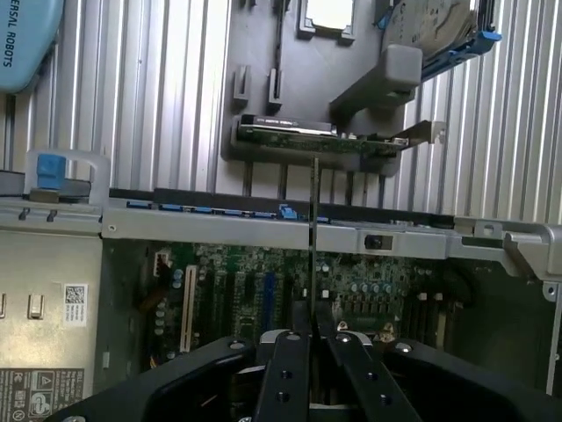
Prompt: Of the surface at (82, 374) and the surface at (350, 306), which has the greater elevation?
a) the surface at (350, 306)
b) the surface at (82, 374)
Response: b

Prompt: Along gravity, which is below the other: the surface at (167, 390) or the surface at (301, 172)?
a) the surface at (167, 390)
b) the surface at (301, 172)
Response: b

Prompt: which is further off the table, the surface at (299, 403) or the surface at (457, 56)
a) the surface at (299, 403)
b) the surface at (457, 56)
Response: a

